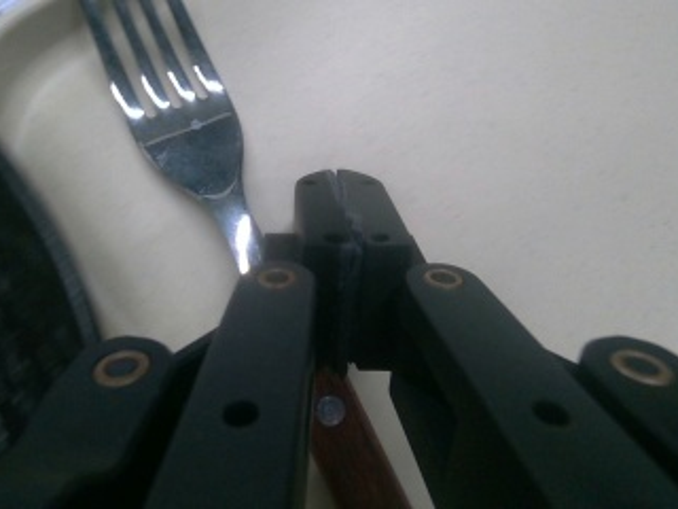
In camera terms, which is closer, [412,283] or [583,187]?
[412,283]

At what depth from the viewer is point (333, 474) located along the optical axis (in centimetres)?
9.4

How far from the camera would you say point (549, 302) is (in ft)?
0.40

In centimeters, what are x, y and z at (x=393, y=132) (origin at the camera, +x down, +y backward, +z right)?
(-3.1, -12.0, 1.4)

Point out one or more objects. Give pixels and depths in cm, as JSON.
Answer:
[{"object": "tray", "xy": [530, 128], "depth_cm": 12.7}, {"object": "fork", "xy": [189, 136], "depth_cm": 10.9}]

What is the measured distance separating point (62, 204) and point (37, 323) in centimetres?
3.3

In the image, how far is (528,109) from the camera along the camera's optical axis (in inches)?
5.02

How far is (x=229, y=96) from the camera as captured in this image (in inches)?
4.47

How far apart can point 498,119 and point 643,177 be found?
44 millimetres

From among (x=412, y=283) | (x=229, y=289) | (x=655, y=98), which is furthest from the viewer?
(x=655, y=98)

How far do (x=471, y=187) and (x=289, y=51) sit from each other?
0.192ft

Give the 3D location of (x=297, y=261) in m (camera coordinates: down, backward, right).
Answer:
(0.001, -0.086, -0.008)

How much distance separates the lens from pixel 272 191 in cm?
11.2

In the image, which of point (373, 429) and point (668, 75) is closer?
point (373, 429)

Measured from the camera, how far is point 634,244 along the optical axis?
0.13 m

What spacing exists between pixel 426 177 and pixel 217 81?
2.28 inches

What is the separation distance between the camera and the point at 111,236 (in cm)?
10.3

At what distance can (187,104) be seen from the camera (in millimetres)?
110
